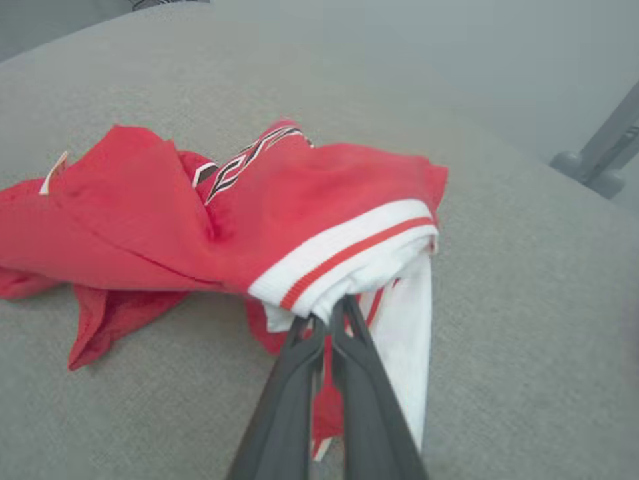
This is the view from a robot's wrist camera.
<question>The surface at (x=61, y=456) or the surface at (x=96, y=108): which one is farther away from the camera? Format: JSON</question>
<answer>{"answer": "surface at (x=96, y=108)"}</answer>
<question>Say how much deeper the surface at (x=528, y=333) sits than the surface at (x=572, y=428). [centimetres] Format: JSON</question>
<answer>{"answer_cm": 3.2}</answer>
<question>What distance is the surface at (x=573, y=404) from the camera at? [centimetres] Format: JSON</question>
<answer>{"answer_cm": 17.8}</answer>
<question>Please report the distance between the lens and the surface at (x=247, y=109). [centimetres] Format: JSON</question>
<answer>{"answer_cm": 32.4}</answer>
